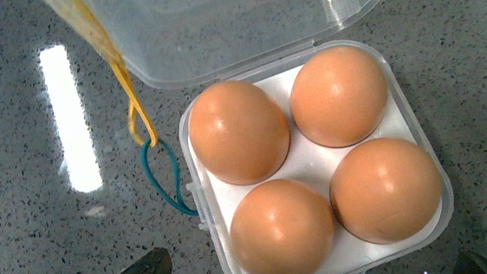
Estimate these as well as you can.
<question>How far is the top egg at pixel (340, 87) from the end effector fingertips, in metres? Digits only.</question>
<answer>0.067</answer>
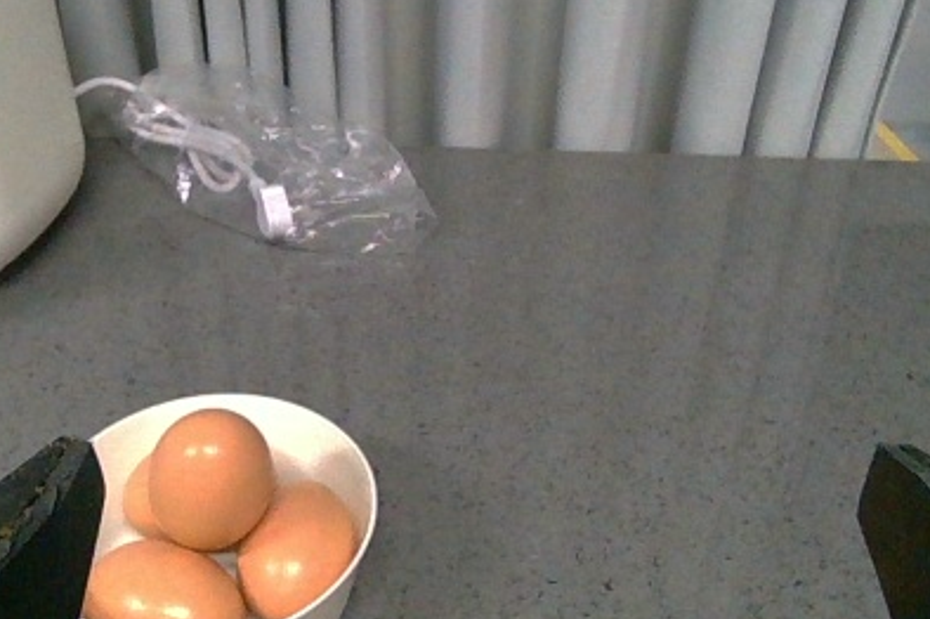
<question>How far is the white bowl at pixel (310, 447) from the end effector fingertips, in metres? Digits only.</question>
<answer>0.283</answer>
